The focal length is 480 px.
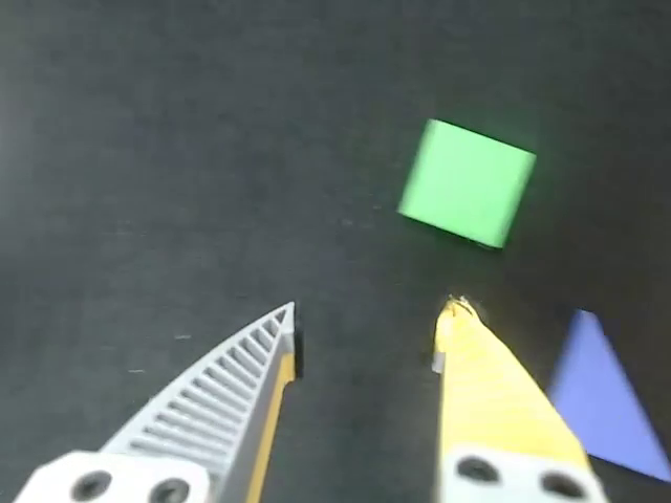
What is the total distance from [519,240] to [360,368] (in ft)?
0.244

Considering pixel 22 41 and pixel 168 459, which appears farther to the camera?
pixel 22 41

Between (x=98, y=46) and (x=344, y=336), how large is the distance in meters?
0.144

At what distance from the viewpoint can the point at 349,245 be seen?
0.177 metres

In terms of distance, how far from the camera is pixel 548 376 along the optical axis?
17.3cm

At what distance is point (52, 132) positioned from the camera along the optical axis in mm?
185

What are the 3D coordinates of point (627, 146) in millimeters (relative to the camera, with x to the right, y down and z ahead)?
(105, -35, 166)

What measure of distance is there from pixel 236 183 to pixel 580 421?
0.495 feet

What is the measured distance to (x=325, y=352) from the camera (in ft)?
0.592

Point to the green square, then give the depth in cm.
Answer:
(466, 183), 16.3 cm

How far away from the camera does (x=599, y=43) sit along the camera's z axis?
6.54 inches

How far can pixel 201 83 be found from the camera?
179mm

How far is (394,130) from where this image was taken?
0.567 ft

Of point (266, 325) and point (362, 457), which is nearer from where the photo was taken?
point (266, 325)

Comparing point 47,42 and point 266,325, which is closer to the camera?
point 266,325

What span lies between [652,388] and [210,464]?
16.5 centimetres

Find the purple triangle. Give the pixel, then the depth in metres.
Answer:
[604, 397], 0.170 metres

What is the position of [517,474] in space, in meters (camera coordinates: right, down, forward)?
(0.029, 0.034, 0.071)

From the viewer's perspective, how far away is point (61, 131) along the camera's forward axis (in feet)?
0.607
